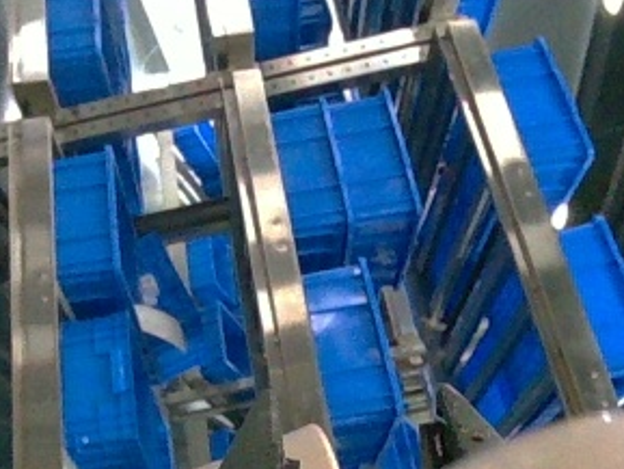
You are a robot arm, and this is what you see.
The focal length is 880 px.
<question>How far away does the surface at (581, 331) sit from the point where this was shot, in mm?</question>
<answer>Close to 1726 mm.</answer>
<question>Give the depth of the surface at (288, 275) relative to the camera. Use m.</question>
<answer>Roughly 1.87 m from the viewpoint.</answer>
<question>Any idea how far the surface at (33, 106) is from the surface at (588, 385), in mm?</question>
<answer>My estimate is 1538 mm.</answer>
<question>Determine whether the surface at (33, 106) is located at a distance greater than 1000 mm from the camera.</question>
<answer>yes</answer>
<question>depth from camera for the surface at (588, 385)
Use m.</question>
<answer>It's 1.67 m away.</answer>
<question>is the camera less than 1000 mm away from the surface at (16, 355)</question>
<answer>no</answer>
